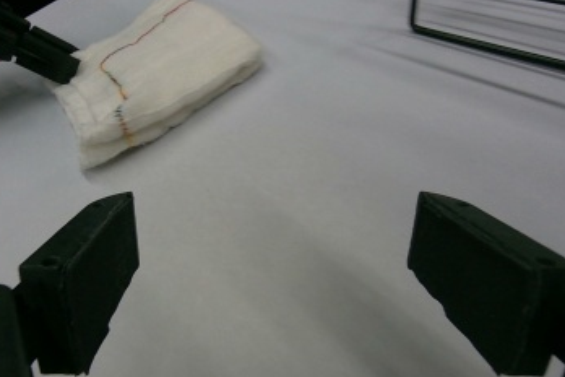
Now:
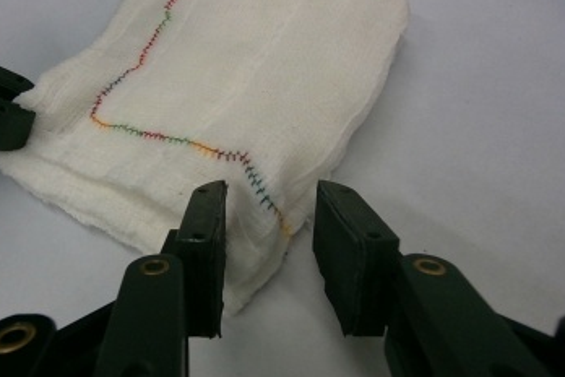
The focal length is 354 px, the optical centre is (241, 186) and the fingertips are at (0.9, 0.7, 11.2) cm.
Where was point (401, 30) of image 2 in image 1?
[244, 60]
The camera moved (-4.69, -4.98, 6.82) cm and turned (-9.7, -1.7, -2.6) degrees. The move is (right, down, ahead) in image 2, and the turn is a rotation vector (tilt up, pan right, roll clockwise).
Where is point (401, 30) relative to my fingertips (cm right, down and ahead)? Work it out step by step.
Match in image 1: (244, 60)
Lens distortion: small
Corrected for the turn = (244, 60) rotated by (9.7, 1.7, 2.6) degrees = (263, -12)
Parallax in x = 263 - 401 = -138 px
Pixels from centre = 263 - 241 = 22 px
Depth = (focal length × move right - pixels from centre × move ahead) / parallax = (354 × (-4.69) - 22 × 6.82) / (-138) = (-1660.26 - 150.04) / (-138) = -1810.3 / (-138) = 13.1 cm
Right of the camera = (x - centre x) × depth / focal length = (401 - 241) × 13.1 / 354 = 5.9 cm
Down from the camera = (y - centre y) × depth / focal length = (30 - 186) × 13.1 / 354 = -5.8 cm
From the fingertips = (right, down, depth) - fingertips = (5.9, -5.8, 13.1) - (0.9, 0.7, 11.2) = (5.0, -6.5, 1.9) cm
Would closing now pinch that exact spot? no
